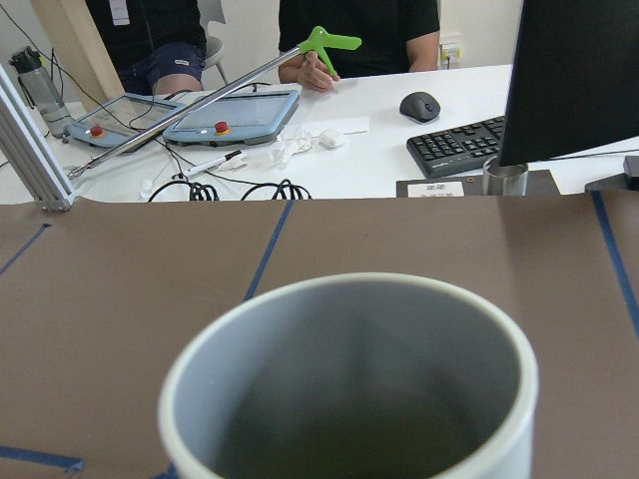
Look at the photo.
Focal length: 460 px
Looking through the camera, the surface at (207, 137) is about 105.8 centimeters away.
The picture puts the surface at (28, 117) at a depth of 66.7 centimeters.
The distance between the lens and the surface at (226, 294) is 55.6 centimeters.
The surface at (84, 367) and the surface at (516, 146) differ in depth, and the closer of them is the surface at (84, 367).
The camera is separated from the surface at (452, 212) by 60.0 centimeters.
